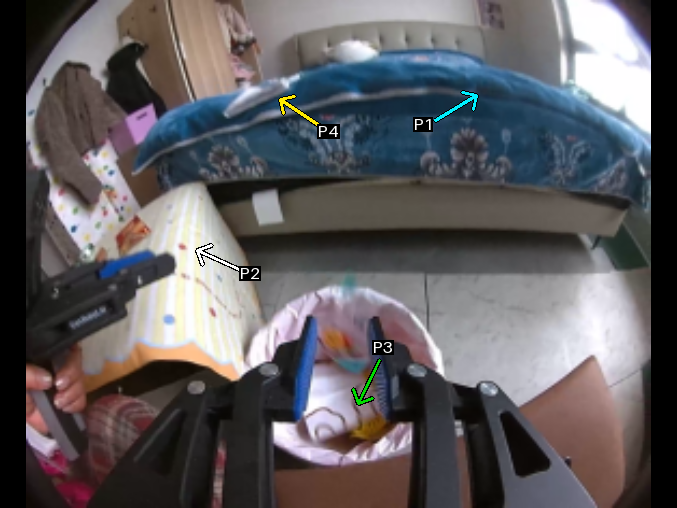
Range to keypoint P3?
36.1 cm, roughly.
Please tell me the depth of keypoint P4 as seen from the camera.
Looks like 40.4 cm.
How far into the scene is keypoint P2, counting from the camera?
Somewhere near 35.5 cm.
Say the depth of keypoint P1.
It's 33.0 cm away.
